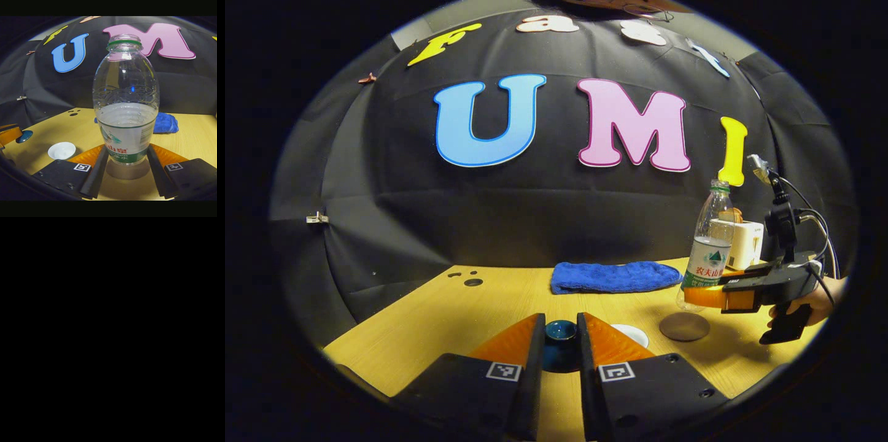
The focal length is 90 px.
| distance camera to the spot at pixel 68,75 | 537 mm. |
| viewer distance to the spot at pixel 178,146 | 169 mm. |
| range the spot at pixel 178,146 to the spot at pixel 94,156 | 221 mm. |
